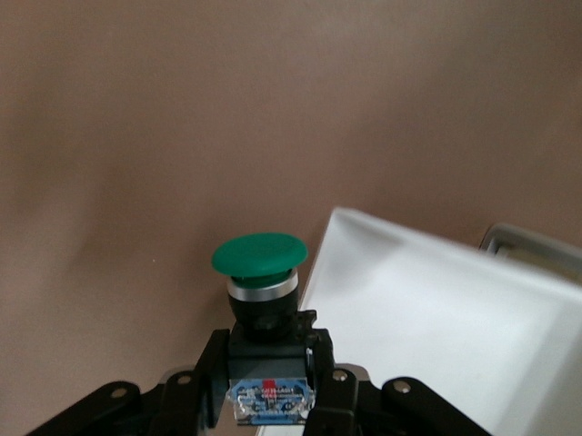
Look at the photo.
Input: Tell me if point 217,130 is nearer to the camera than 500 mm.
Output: Yes.
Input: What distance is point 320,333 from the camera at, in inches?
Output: 6.0 in.
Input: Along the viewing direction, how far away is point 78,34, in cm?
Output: 27.1 cm.
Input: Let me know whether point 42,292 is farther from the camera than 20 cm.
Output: Yes.
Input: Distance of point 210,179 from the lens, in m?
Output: 0.297 m.
